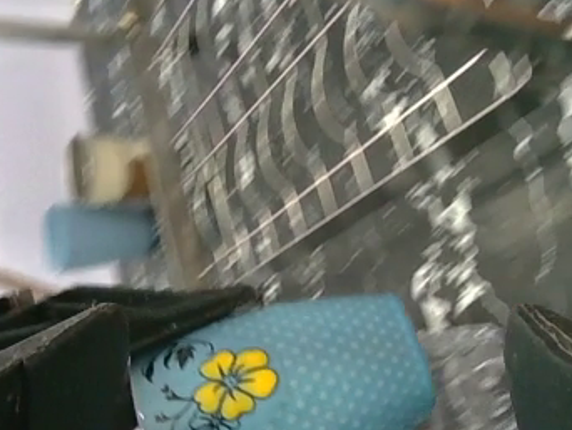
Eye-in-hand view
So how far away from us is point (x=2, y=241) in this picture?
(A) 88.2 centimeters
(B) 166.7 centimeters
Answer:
(A) 88.2 centimeters
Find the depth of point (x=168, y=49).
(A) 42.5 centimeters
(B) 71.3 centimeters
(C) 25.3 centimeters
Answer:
(B) 71.3 centimeters
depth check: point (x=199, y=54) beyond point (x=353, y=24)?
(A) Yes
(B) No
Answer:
(A) Yes
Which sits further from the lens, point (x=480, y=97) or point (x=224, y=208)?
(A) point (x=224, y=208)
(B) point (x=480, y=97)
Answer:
(A) point (x=224, y=208)
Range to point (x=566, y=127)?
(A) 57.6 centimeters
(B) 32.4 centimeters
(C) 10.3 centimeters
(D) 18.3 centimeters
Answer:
(B) 32.4 centimeters
